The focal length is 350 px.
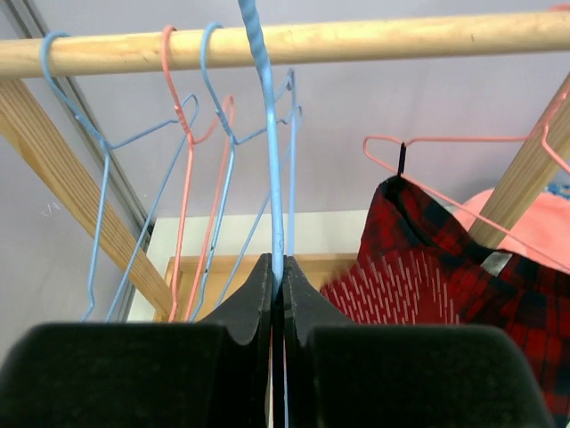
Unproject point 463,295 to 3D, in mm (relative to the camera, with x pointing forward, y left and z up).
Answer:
(496, -255, -113)

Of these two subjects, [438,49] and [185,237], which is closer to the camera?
[438,49]

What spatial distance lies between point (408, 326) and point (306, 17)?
23.11 inches

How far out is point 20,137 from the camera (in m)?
0.318

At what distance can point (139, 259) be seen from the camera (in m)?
0.540

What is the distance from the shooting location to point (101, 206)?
436 mm

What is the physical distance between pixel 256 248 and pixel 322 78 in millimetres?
406

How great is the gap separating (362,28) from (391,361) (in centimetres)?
27.5

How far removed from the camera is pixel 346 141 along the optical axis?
714 mm

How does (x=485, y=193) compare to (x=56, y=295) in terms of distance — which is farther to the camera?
(x=485, y=193)

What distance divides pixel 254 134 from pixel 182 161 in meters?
0.178

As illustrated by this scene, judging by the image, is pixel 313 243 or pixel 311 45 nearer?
pixel 311 45

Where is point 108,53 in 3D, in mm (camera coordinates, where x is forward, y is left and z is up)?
(266, 138, 126)

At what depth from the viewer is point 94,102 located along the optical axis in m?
0.634

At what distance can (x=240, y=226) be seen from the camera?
0.869 m

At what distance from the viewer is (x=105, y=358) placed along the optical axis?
32 mm

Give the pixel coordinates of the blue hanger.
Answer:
(273,153)

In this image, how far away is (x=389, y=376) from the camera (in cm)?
3.1
